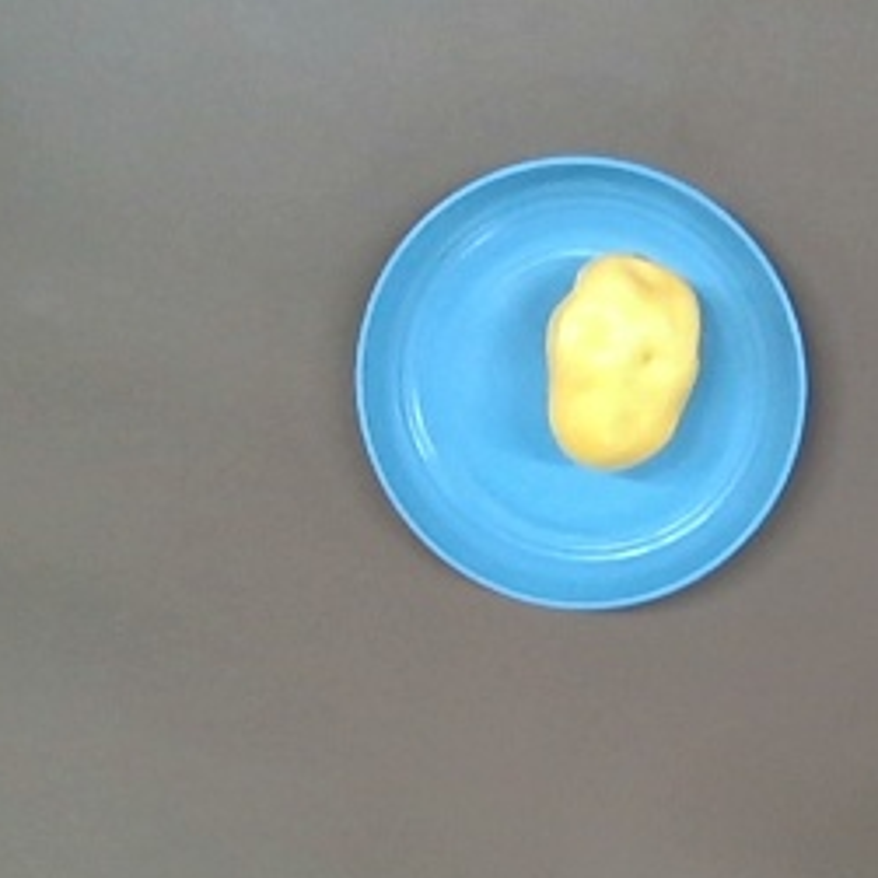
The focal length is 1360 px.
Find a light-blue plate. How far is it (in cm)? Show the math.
Pixel: (449, 376)
Endpoints: (358, 383), (806, 383)
Apparent span = 806 - 358 = 448 px
Actual span ≈ 20.0 cm
Distance = focal length × actual span / apparent span = 1360 × 20.0 / 448 = 60.7 cm
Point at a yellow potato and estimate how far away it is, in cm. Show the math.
Pixel: (627, 323)
Endpoints: (622, 257), (622, 466)
Apparent span = 466 - 257 = 209 px
Actual span ≈ 8.8 cm
Distance = focal length × actual span / apparent span = 1360 × 8.8 / 209 = 57.3 cm
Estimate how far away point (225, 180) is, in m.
0.61
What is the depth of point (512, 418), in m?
0.62
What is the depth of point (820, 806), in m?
0.65
